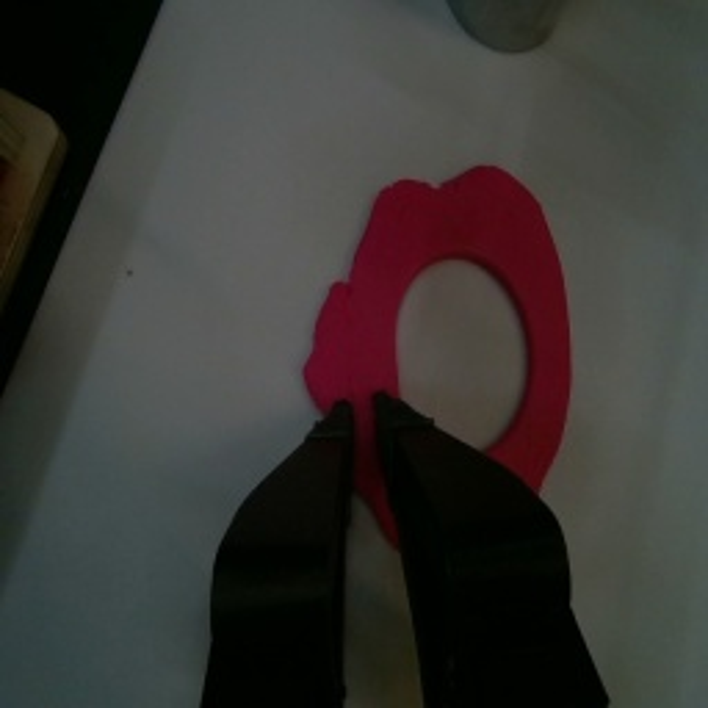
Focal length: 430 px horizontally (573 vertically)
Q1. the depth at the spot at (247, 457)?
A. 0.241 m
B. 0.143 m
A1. B. 0.143 m

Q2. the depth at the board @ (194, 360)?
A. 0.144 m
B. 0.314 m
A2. A. 0.144 m

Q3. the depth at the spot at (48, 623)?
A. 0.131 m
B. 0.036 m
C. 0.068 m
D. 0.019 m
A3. A. 0.131 m

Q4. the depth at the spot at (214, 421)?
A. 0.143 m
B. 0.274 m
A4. A. 0.143 m

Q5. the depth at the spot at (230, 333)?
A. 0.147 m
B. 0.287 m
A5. A. 0.147 m

